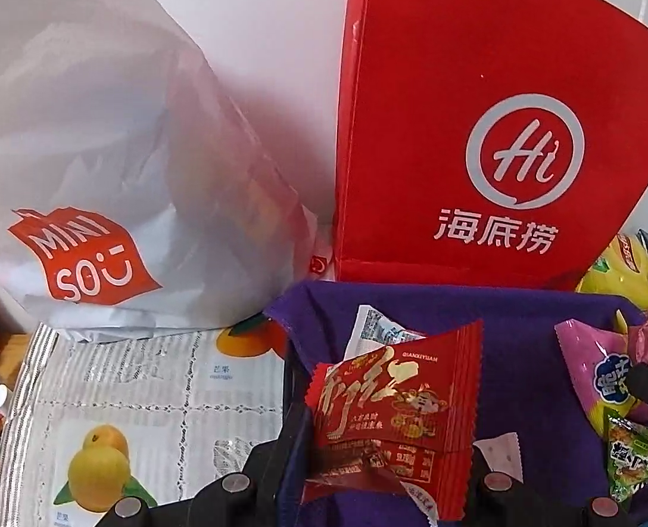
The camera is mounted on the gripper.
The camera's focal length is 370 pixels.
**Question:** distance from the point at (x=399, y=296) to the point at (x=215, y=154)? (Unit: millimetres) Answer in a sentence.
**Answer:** The actual distance between the point at (x=399, y=296) and the point at (x=215, y=154) is close to 163 millimeters.

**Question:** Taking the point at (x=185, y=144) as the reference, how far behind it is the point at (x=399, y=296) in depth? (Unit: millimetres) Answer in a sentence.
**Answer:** The point at (x=399, y=296) sits deeper in the scene than the point at (x=185, y=144), by 99 millimeters.

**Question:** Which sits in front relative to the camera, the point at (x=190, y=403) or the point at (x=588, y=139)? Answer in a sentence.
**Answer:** Measured from the camera, the closer of the point at (x=190, y=403) and the point at (x=588, y=139) is the point at (x=588, y=139).

